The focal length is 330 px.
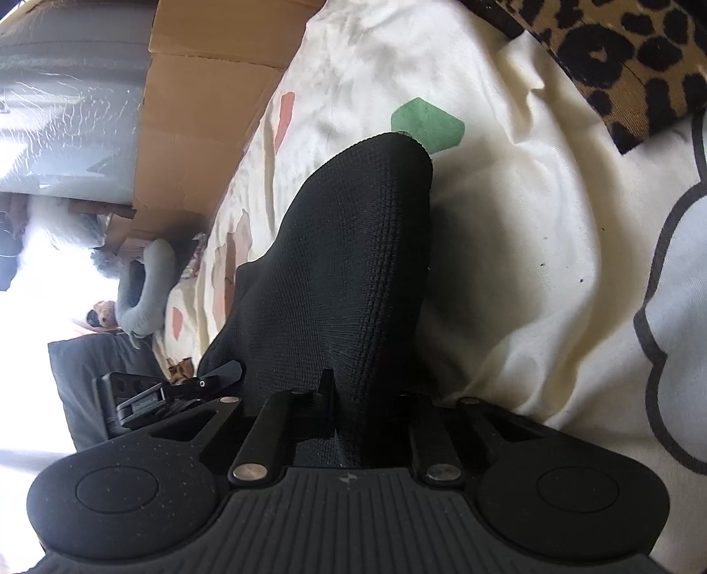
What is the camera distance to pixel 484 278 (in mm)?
118

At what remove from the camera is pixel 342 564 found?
0.116 ft

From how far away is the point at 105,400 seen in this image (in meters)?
0.268

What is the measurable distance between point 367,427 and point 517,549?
0.195 feet

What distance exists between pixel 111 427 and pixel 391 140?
35.8 centimetres

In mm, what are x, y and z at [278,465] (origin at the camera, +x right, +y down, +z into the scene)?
(-14, 33, 59)

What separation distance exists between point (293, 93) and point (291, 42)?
118mm

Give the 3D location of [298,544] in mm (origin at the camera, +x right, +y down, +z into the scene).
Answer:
(-8, 37, 39)

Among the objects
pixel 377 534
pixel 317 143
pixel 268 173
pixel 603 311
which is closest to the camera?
pixel 377 534

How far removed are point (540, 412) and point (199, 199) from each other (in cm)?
82.5

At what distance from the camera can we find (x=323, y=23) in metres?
0.251

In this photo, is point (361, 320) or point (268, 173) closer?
point (361, 320)

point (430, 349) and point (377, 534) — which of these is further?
point (430, 349)

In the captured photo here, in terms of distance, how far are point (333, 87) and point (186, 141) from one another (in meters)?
0.430

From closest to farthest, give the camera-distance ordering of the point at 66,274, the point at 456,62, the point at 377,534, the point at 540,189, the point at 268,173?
the point at 377,534 → the point at 540,189 → the point at 456,62 → the point at 268,173 → the point at 66,274

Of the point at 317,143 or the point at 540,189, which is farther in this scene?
the point at 317,143

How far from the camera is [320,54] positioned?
267mm

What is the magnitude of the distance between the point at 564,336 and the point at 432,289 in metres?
0.068

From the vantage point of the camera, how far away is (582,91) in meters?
0.066

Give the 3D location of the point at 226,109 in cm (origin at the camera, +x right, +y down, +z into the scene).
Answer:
(-20.7, -32.2, 46.1)

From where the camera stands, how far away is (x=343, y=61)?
0.745ft

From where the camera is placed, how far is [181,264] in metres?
0.773

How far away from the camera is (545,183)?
9.3 cm
